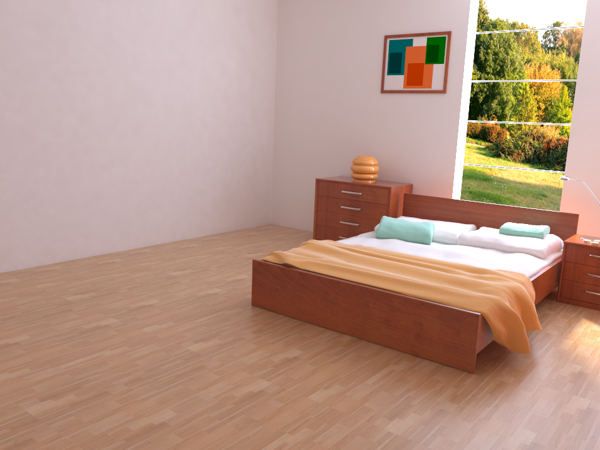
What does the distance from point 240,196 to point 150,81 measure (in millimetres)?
1570

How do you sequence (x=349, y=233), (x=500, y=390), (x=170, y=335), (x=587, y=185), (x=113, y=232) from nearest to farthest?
1. (x=500, y=390)
2. (x=170, y=335)
3. (x=587, y=185)
4. (x=113, y=232)
5. (x=349, y=233)

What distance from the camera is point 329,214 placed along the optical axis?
17.2ft

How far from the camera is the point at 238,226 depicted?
5.84m

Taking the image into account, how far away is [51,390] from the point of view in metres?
2.31

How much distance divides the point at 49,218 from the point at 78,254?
39 cm

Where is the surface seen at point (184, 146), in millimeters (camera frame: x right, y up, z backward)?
(-1061, 718, -5108)

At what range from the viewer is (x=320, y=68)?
5.60 meters

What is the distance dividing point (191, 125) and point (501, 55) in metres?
3.72

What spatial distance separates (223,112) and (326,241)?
221 cm

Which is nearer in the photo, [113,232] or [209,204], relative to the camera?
[113,232]

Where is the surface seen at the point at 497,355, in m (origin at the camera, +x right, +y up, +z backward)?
(1.02, -0.67, -2.86)

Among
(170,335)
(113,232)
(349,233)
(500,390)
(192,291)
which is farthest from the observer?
(349,233)

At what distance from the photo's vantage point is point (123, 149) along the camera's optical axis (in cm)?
460

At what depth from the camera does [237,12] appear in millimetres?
5393

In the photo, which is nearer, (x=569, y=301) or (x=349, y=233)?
(x=569, y=301)

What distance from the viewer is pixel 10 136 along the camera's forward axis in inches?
152

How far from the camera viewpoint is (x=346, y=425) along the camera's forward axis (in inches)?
84.1

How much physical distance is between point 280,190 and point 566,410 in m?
4.18

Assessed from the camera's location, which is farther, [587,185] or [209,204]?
[209,204]

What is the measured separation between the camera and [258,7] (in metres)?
5.61

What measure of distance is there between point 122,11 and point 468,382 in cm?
376

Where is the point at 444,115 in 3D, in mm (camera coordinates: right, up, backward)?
(1270, 960, -4863)
